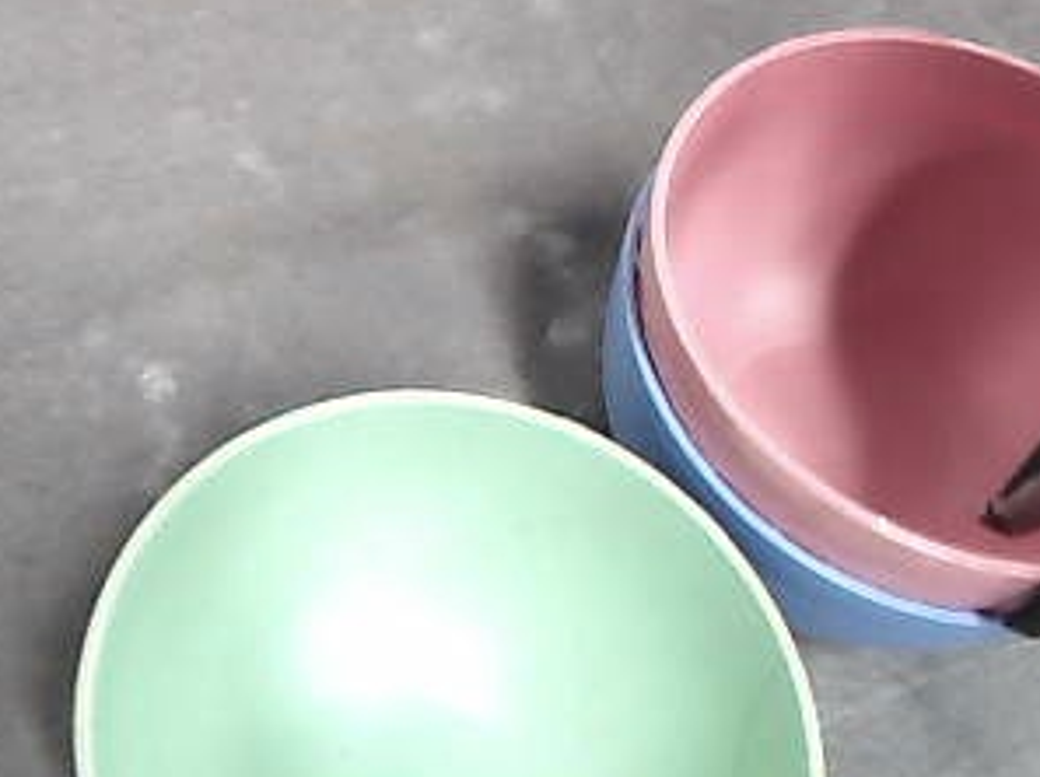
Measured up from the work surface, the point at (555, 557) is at 5cm.
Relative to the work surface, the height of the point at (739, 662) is 7cm.
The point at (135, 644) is 6cm above the work surface.
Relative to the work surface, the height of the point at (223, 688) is 3cm.
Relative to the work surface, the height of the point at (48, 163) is 0cm.
